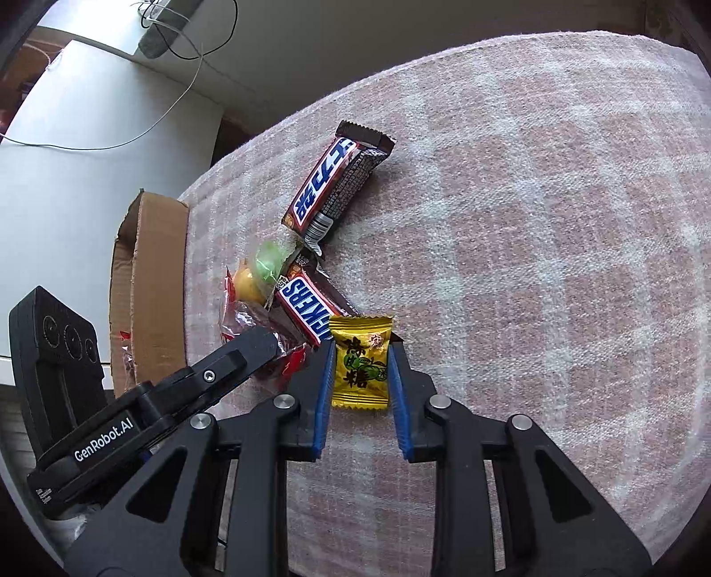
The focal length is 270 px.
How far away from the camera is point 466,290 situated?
115 mm

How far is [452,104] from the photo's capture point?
4.93 inches

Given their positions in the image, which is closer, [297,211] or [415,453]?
[415,453]

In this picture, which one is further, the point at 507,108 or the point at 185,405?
the point at 507,108

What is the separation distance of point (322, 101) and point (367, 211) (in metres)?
0.110

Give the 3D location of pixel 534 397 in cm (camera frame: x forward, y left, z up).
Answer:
(9.2, -7.7, -5.1)

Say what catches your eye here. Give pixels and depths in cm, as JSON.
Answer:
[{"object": "yellow wrapped candy", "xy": [361, 362], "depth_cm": 11.6}]

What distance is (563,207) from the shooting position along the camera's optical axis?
94 millimetres

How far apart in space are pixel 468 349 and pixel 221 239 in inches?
8.16

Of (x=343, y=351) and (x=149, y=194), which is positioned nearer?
(x=343, y=351)

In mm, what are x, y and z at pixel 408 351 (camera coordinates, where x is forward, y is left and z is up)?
(126, -24, -34)

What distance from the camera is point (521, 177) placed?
106 mm

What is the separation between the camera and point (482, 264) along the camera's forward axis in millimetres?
113

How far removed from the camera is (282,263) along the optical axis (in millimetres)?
159

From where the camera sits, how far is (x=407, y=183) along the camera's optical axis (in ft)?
0.443

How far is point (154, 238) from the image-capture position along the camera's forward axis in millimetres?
217

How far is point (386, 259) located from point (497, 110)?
10.4 cm

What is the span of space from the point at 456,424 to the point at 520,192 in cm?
10.1
